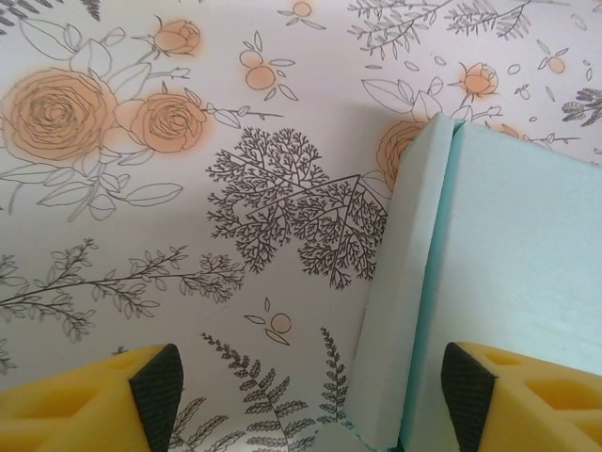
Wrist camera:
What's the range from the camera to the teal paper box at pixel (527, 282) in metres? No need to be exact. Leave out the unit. 0.11
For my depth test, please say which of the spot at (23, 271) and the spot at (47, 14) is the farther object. spot at (47, 14)
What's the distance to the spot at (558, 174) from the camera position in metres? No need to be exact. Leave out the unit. 0.12
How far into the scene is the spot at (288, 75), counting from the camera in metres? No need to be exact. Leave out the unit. 0.16
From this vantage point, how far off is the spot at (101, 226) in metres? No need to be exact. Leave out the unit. 0.13
